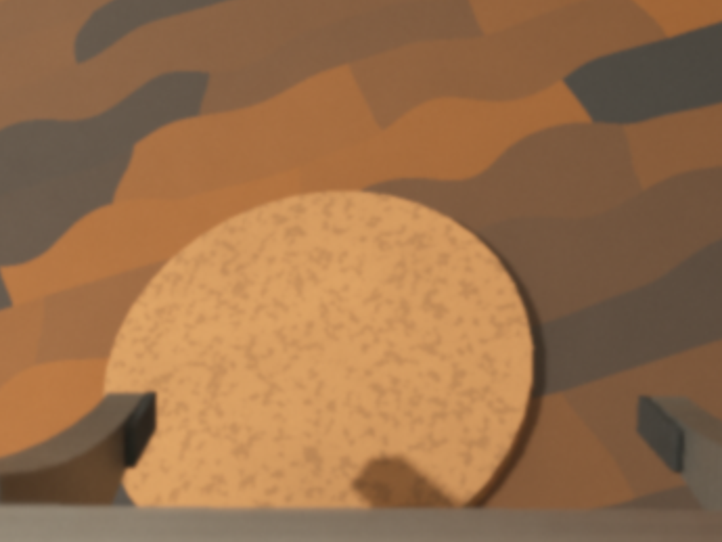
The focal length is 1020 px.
Of the coaster at (327, 360) and the surface at (683, 74), the more remote from the camera is the surface at (683, 74).
Seen from the camera, the surface at (285, 199) lies at a depth of ten inches.
The range from the camera to the surface at (457, 494) is eight inches.
The surface at (572, 208) lies at roughly nine inches from the camera.
The distance between the lens and the surface at (402, 432) is eight inches.
In camera coordinates, the surface at (365, 369) has a depth of eight inches.
The distance between the lens and the surface at (545, 333) is nine inches.
The surface at (402, 432) and the surface at (683, 74) sit about five inches from each other.
